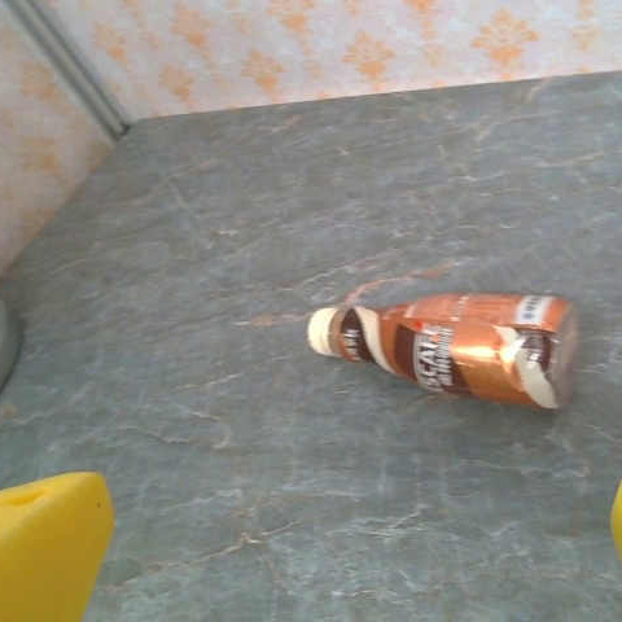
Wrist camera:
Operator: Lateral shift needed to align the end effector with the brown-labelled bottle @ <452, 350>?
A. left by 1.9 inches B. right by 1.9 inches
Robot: B
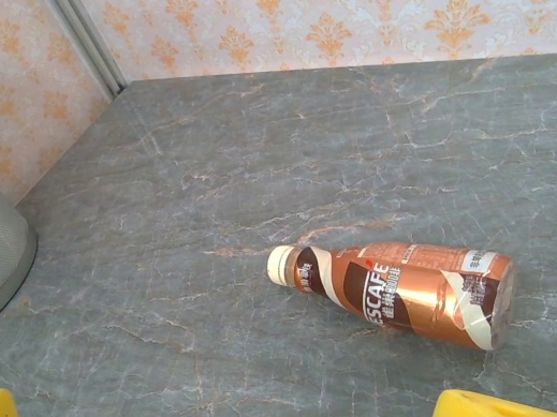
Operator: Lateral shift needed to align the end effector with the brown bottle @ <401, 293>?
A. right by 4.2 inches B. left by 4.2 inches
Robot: A
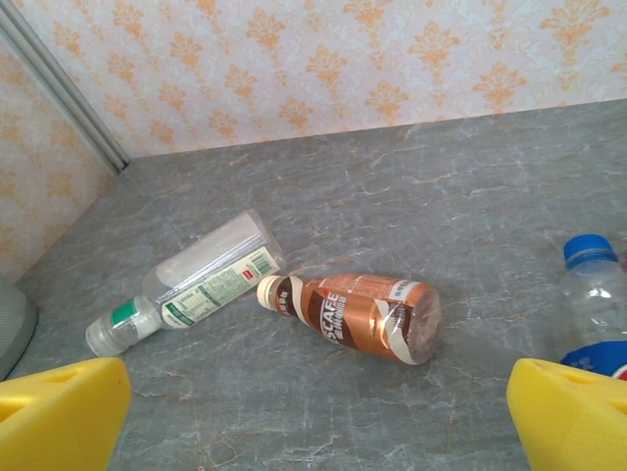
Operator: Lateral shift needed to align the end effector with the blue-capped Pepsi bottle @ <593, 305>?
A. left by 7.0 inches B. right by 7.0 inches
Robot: B
